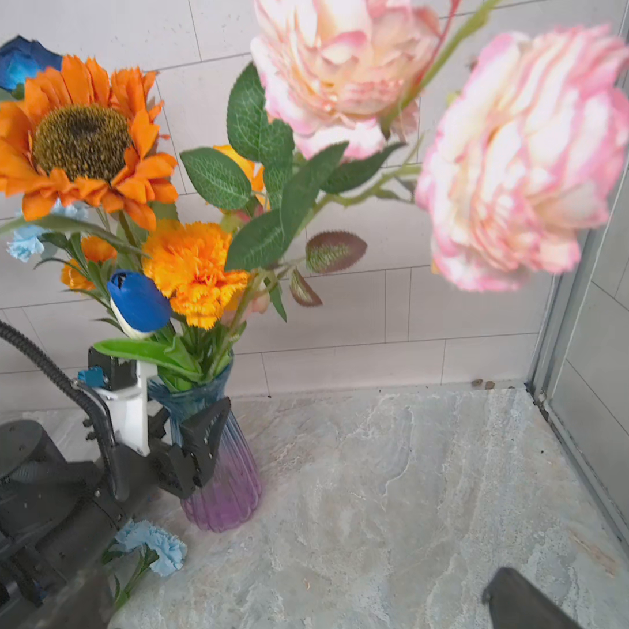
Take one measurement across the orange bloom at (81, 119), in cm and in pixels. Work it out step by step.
True size ≈ 7.2 cm
Edges: (75, 201), (87, 60)
Size in the image = √((87 − 75)² + (201 − 60)²) = 142 px
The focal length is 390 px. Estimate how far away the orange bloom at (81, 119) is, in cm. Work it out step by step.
Distance from the camera = focal length × true size ÷ size in the image = 390 × 7.2 ÷ 142 = 19.8 cm
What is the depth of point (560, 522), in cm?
44.8
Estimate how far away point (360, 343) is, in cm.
64.6
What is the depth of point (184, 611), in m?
0.43
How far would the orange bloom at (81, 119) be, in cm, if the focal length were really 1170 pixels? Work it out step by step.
Distance from the camera = focal length × true size ÷ size in the image = 1170 × 7.2 ÷ 142 = 59.3 cm
